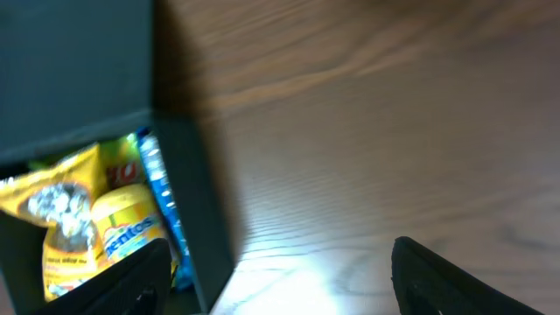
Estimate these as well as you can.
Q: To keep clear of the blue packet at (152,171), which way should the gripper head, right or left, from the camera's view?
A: right
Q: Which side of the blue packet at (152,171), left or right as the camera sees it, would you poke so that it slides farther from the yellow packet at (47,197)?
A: left
